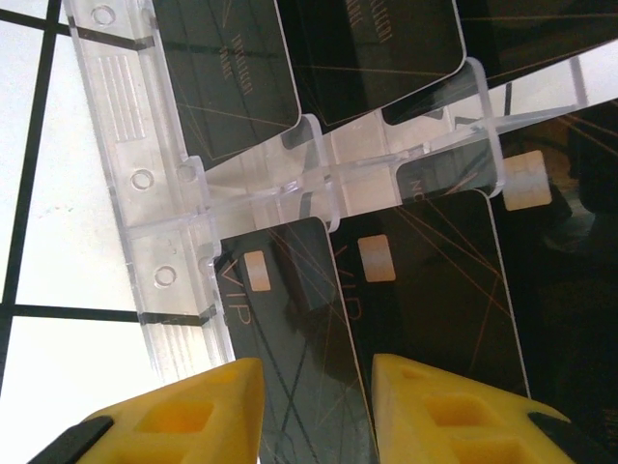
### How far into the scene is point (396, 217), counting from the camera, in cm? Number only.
8.3

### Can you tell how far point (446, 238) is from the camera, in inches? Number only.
3.0

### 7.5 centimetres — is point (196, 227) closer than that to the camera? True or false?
false

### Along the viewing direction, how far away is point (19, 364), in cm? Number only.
12.8

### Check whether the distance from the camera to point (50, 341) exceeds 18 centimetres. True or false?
false

